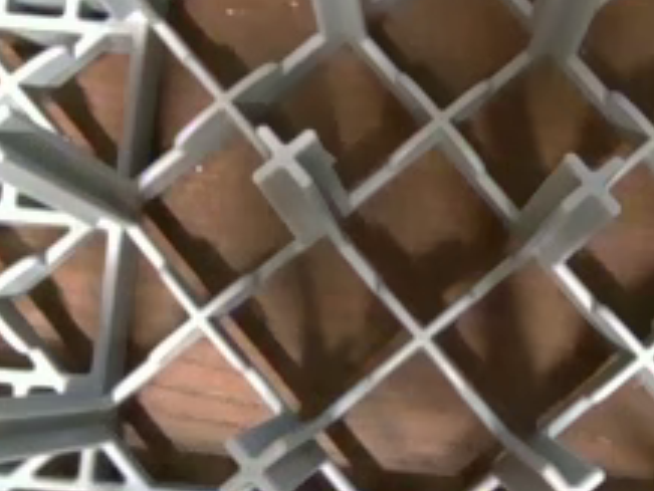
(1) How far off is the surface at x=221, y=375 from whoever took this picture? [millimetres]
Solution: 257 mm.
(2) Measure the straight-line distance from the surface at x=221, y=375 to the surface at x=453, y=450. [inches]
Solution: 2.5 in.
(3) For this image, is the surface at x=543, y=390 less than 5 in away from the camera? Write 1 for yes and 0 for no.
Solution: 0
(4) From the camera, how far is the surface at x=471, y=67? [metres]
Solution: 0.259 m.
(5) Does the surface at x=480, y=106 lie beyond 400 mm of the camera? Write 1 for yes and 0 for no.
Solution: 0
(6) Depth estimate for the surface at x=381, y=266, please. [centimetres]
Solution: 25.5 cm.
